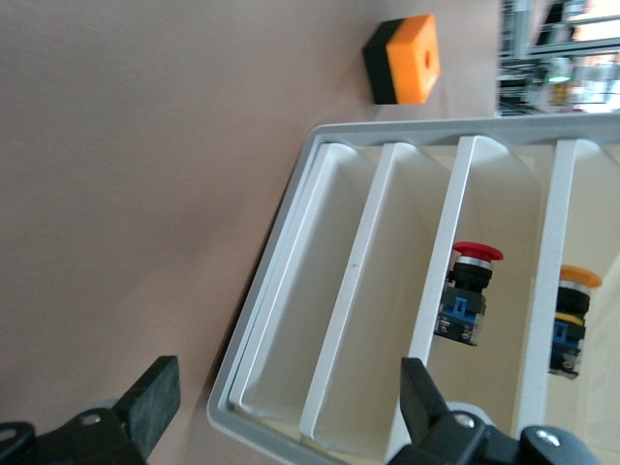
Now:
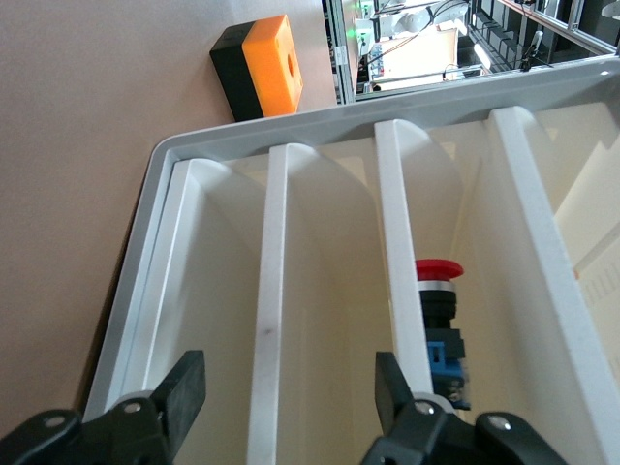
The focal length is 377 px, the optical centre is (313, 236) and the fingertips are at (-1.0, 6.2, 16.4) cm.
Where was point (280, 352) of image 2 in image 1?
[360, 279]
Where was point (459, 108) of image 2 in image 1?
[533, 134]
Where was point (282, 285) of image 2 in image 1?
[370, 239]
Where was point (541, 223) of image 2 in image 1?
[552, 235]
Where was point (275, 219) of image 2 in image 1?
[375, 197]
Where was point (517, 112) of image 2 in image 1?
[578, 145]
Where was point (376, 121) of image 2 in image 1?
[462, 135]
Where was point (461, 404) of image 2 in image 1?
[470, 341]
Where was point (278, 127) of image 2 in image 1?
[393, 129]
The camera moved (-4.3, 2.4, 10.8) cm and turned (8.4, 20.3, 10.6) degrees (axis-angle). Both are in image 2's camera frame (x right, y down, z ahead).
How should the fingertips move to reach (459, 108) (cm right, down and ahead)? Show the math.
Match in image 1: (533, 134)
Lens distortion: small
With the camera's turn undone = (533, 134) rotated by (-8.4, -20.3, -10.6) degrees = (362, 178)
Disparity in x = 362 - 459 = -97 px
Pixels from centre = 362 - 313 = 49 px
Depth = (focal length · move right - pixels from centre · move ahead) / disparity = (377 · (-4.3) - 49 · 10.8) / (-97) = (-1621.1 - 529.2) / (-97) = -2150.3 / (-97) = 22.2 cm
Right of the camera = (x - centre x) · depth / focal length = (459 - 313) · 22.2 / 377 = 8.6 cm
Down from the camera = (y - centre y) · depth / focal length = (108 - 236) · 22.2 / 377 = -7.5 cm
Offset = (right, down, depth) - fingertips = (8.6, -7.5, 22.2) - (-1.0, 6.2, 16.4) = (9.6, -13.7, 5.8) cm
Between the fingers? no
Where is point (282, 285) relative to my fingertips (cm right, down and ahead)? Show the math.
Match in image 1: (370, 239)
Lens distortion: small
With the camera's turn undone = (370, 239) rotated by (-8.4, -20.3, -10.6) degrees = (240, 297)
Disparity in x = 240 - 282 = -42 px
Pixels from centre = 240 - 313 = -73 px
Depth = (focal length · move right - pixels from centre · move ahead) / disparity = (377 · (-4.3) - (-73) · 10.8) / (-42) = (-1621.1 - (-788.4)) / (-42) = -832.7 / (-42) = 19.8 cm
Right of the camera = (x - centre x) · depth / focal length = (282 - 313) · 19.8 / 377 = -1.6 cm
Down from the camera = (y - centre y) · depth / focal length = (285 - 236) · 19.8 / 377 = 2.6 cm
Offset = (right, down, depth) - fingertips = (-1.6, 2.6, 19.8) - (-1.0, 6.2, 16.4) = (-0.6, -3.6, 3.4) cm
Between the fingers? no
